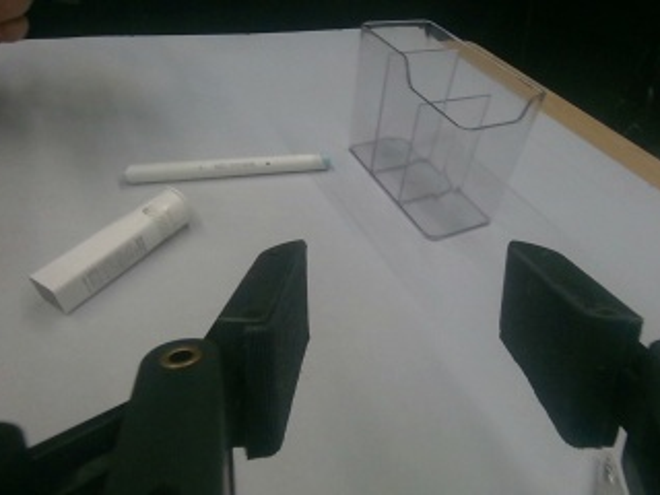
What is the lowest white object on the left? A short white tube with a flat end
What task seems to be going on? The gripper seems to be getting ready to pick up items on the table, perhaps to put them in the organizer.
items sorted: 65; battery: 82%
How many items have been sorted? 65 items
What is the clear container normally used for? It is normally used for holding and sorting small items such as stationery.
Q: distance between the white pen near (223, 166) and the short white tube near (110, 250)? Looks like 11.0 cm.
